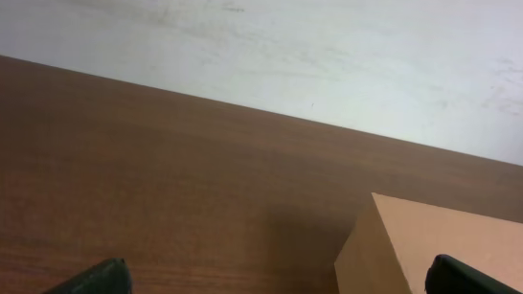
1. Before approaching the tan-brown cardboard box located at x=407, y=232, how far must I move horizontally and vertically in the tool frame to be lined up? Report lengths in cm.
Shift 9.9cm right and 8.3cm down.
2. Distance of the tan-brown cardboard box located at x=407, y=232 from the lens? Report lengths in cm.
I'd say 24.2cm.
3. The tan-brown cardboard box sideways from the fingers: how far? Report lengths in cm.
That's 9.9cm right.
